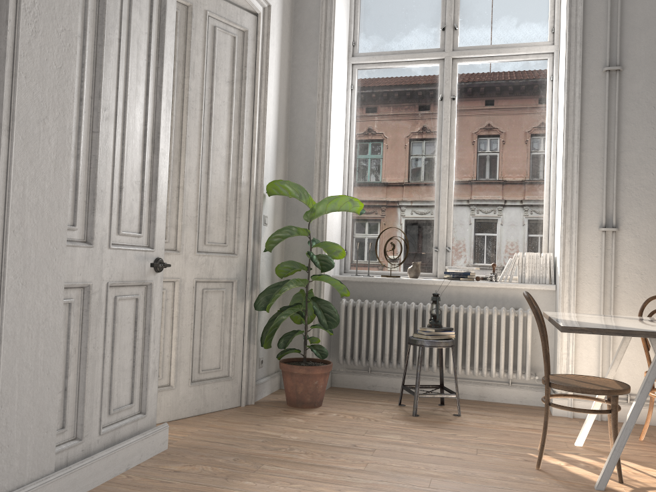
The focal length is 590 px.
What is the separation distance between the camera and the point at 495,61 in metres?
5.02

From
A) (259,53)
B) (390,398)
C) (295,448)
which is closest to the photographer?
(295,448)

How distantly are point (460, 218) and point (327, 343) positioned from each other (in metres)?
1.55

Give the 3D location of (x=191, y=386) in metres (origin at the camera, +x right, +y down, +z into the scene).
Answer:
(-0.89, 0.91, 3.85)

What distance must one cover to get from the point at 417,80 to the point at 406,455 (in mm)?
3272

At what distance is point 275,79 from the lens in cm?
463

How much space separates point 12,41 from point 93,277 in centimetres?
101

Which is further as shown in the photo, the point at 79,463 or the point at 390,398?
the point at 390,398

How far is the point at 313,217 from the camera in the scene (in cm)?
437

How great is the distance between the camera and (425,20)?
520 centimetres

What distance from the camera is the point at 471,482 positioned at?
2854 mm

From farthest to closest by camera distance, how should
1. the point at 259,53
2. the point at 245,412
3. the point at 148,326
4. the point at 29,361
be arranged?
the point at 259,53, the point at 245,412, the point at 148,326, the point at 29,361

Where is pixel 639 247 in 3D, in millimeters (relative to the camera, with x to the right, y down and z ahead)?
(2207, 12, 4193)

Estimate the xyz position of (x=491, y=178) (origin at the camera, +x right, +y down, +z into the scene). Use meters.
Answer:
(1.37, -0.57, 4.99)

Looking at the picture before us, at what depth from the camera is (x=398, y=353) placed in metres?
4.89

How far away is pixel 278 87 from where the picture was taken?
15.4ft

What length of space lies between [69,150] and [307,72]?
2851 millimetres

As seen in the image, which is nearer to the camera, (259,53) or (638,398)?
(638,398)

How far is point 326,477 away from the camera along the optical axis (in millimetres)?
2843

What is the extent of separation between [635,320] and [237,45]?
10.2ft

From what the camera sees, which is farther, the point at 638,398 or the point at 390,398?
the point at 390,398

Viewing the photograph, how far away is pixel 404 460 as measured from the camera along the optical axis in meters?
3.15

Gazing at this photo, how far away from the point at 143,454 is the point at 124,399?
0.98 ft
